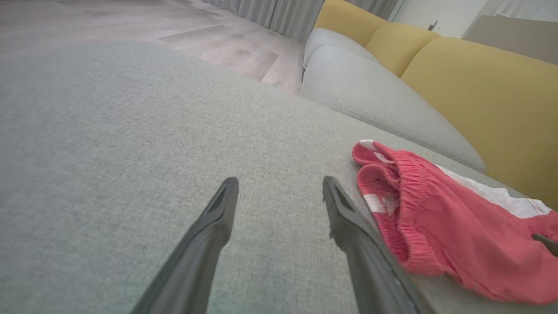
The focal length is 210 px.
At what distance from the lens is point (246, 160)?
18.8cm

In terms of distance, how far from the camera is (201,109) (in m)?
0.224

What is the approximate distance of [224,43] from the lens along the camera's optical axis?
5.839 ft

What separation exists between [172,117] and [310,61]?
138.5cm

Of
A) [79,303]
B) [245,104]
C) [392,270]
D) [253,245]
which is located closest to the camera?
[392,270]

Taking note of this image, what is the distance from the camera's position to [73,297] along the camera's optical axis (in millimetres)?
93

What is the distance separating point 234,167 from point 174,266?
12.0 centimetres

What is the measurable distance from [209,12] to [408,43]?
2348 mm

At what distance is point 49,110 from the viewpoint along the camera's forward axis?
0.161m

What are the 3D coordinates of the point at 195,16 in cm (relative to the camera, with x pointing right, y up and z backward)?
(-87.3, 158.4, -218.8)

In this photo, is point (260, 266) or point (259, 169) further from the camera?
point (259, 169)

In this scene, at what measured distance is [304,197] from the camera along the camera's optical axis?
17.8 centimetres

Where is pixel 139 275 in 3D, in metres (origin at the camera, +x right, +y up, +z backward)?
(-0.071, -0.056, -0.107)

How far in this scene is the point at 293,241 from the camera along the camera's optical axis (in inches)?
5.78

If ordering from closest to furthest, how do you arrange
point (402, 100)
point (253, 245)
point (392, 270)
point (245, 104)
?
point (392, 270), point (253, 245), point (245, 104), point (402, 100)

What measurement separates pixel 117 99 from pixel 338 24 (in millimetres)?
2766

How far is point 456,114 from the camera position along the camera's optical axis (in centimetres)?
87.1

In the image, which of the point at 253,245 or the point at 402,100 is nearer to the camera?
the point at 253,245

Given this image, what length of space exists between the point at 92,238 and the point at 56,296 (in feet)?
0.094

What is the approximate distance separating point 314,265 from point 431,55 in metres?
1.542

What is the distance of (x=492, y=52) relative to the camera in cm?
84.6

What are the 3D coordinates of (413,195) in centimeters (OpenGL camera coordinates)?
(11.3, -2.4, -17.7)
